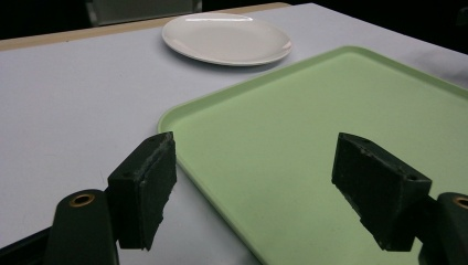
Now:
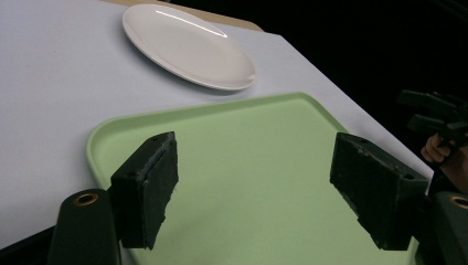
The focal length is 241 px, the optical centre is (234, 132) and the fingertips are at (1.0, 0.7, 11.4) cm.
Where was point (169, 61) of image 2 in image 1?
[208, 55]
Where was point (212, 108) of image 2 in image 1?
[255, 81]
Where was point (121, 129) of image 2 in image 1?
[181, 116]
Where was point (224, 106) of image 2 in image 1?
[266, 78]
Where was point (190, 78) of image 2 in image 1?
[229, 63]
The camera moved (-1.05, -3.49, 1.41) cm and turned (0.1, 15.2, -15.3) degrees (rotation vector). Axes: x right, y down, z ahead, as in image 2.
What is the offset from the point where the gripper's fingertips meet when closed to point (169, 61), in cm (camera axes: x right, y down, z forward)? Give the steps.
In image 1: (208, 55)
Lens distortion: small
Without the rotation = (208, 55) rotated by (-0.1, -15.2, 15.3) degrees = (164, 38)
Parallax in y = 38 - 61 = -23 px
Pixels from centre = 38 - 132 = -94 px
Depth = (focal length * move down - pixels from centre * move ahead) / parallax = (241 * (-3.49) - (-94) * 1.41) / (-23) = (-841.09 - (-132.54)) / (-23) = -708.55 / (-23) = 30.8 cm
Right of the camera = (x - centre x) * depth / focal length = (169 - 234) * 30.8 / 241 = -8.3 cm
Down from the camera = (y - centre y) * depth / focal length = (61 - 132) * 30.8 / 241 = -9.1 cm
Offset = (right, down, depth) - fingertips = (-8.3, -9.1, 30.8) - (1.0, 0.7, 11.4) = (-9.3, -9.8, 19.4) cm
Is that point where the fingertips would close? no
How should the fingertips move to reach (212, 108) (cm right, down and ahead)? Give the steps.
In image 1: (255, 81)
Lens distortion: small
Without the rotation = (255, 81) rotated by (-0.1, -15.2, 15.3) degrees = (204, 80)
Parallax in y = 80 - 108 = -28 px
Pixels from centre = 80 - 132 = -52 px
Depth = (focal length * move down - pixels from centre * move ahead) / parallax = (241 * (-3.49) - (-52) * 1.41) / (-28) = (-841.09 - (-73.32)) / (-28) = -767.77 / (-28) = 27.4 cm
Right of the camera = (x - centre x) * depth / focal length = (212 - 234) * 27.4 / 241 = -2.5 cm
Down from the camera = (y - centre y) * depth / focal length = (108 - 132) * 27.4 / 241 = -2.7 cm
Offset = (right, down, depth) - fingertips = (-2.5, -2.7, 27.4) - (1.0, 0.7, 11.4) = (-3.5, -3.4, 16.0) cm
Is that point where the fingertips would close? no
